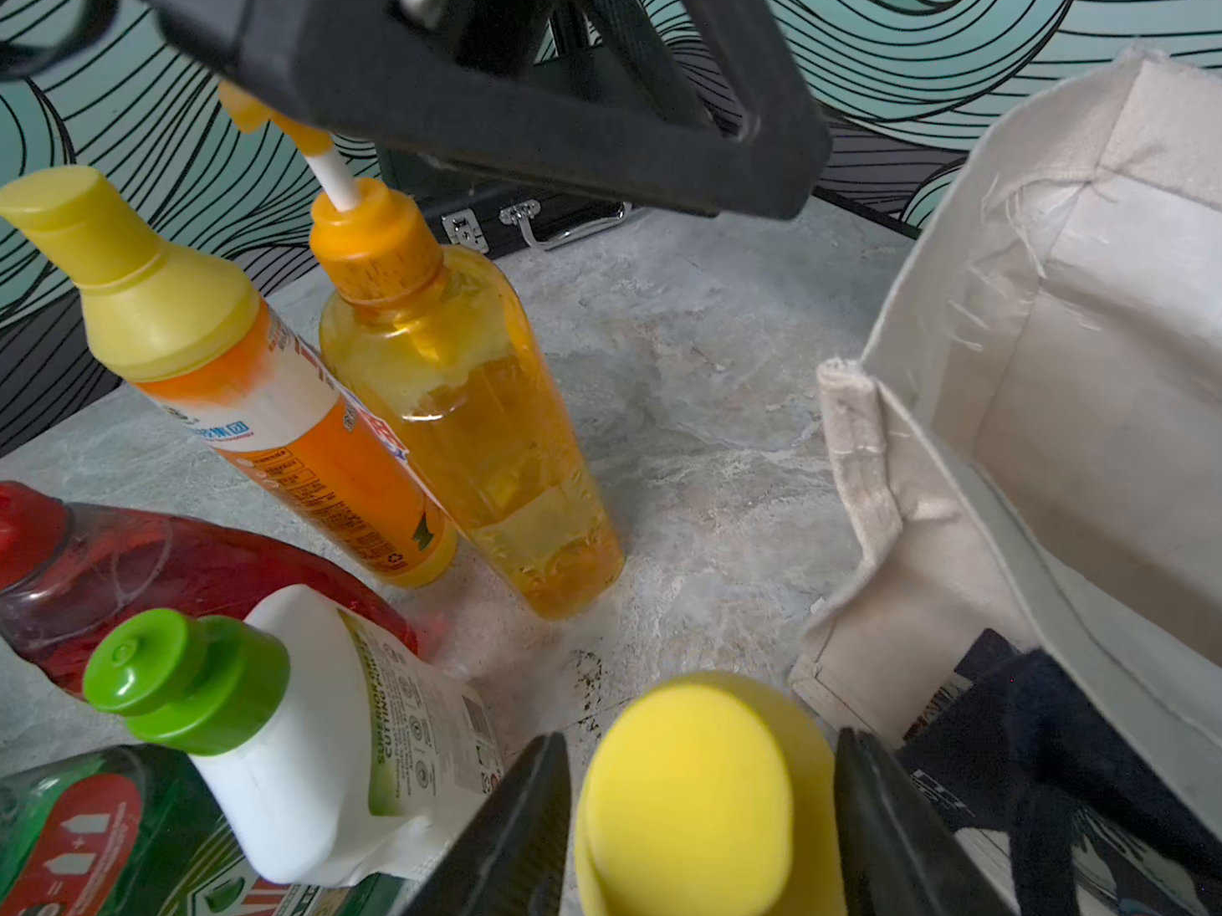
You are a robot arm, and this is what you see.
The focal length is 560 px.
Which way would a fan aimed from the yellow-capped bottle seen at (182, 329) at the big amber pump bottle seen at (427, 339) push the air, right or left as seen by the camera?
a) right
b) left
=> a) right
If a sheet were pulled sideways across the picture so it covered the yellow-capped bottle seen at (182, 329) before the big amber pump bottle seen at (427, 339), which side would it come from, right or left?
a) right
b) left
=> b) left
